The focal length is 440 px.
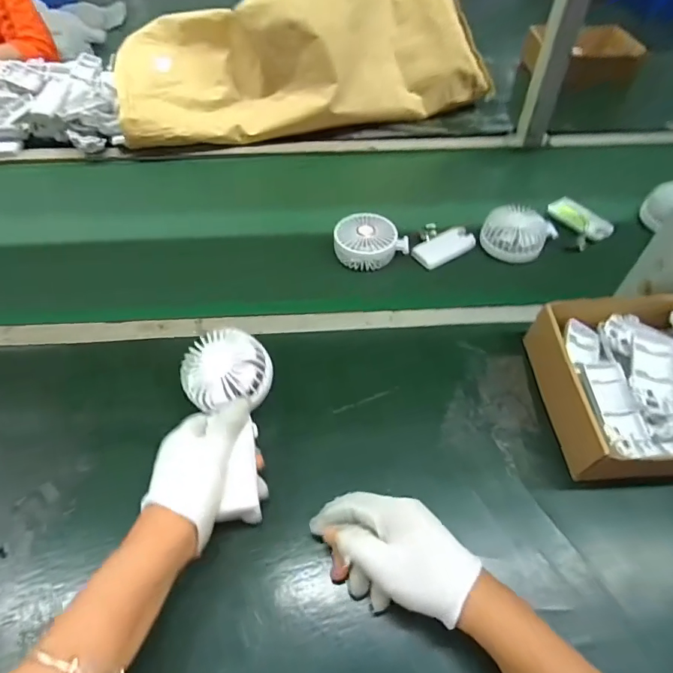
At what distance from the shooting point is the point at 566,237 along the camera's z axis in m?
0.64

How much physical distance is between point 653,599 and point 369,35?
0.91m

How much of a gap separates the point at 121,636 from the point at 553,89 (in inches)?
35.31

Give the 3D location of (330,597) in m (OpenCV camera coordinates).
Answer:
(-0.005, 0.224, 0.380)

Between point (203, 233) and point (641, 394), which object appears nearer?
point (641, 394)

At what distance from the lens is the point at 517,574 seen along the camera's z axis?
1.292 ft

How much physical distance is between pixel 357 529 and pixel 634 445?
283 mm

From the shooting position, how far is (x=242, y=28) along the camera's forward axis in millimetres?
771

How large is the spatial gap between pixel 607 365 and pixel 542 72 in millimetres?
523

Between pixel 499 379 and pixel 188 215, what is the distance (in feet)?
1.66

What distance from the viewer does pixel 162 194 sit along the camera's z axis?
0.67 m

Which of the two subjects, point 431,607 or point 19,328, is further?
point 19,328

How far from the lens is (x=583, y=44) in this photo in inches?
37.56

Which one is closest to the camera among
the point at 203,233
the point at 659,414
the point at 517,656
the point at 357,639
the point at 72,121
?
the point at 517,656

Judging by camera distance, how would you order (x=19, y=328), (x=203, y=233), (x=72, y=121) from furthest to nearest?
1. (x=72, y=121)
2. (x=203, y=233)
3. (x=19, y=328)

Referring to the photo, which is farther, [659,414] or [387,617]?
[659,414]

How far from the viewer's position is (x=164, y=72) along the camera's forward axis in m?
0.82

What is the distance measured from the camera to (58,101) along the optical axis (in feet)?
2.58

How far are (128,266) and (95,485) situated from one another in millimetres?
370

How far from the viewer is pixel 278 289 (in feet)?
2.28

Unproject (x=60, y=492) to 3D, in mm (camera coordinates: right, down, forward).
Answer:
(-270, 152, 432)

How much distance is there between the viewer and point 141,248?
0.69 meters

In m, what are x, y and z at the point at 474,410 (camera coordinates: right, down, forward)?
(0.149, 0.080, 0.479)
